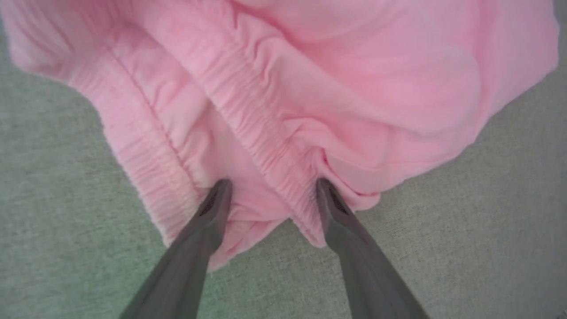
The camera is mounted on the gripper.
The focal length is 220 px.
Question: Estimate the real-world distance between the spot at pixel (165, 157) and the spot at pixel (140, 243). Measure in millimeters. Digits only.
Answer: 39

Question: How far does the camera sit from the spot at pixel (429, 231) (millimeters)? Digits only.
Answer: 133

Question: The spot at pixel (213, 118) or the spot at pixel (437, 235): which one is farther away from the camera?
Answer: spot at pixel (437, 235)

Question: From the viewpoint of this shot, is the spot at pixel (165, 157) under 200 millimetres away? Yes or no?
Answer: Yes.

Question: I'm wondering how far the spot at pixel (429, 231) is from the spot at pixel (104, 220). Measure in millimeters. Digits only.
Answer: 173

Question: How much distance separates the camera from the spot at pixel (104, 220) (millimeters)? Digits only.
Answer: 89

